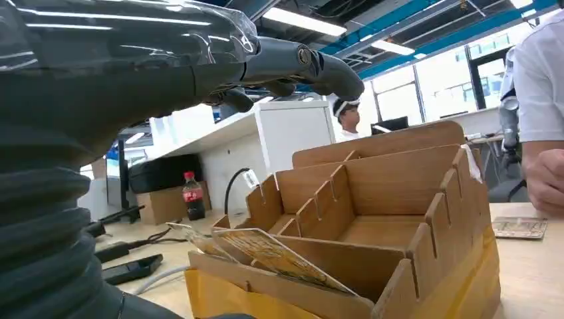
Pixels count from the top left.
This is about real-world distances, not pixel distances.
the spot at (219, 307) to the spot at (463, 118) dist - 270.8cm
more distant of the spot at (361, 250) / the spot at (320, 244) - the spot at (320, 244)
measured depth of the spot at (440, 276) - 14.1cm
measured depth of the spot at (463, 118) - 238.9cm
